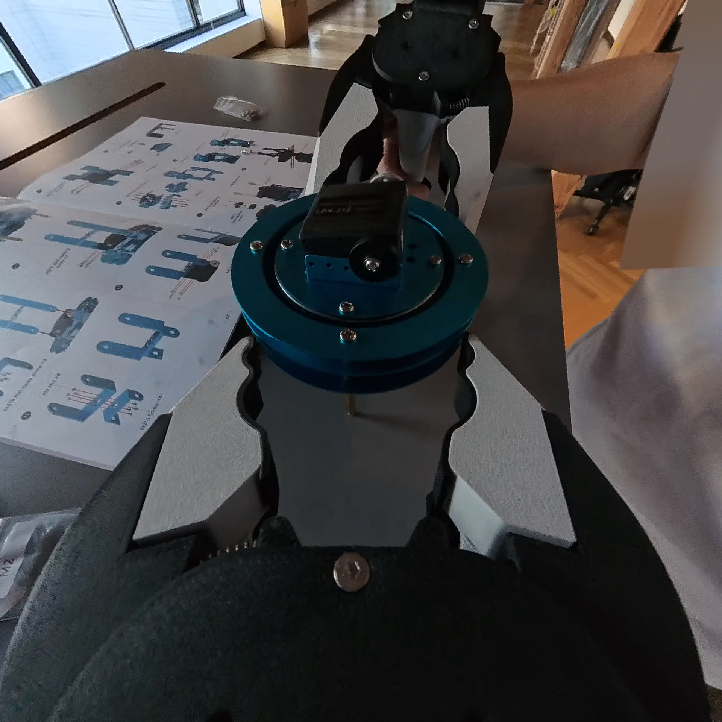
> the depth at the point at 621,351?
about 246 millimeters
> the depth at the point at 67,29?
about 2743 millimeters
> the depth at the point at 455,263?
about 141 millimeters
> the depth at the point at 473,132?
about 180 millimeters
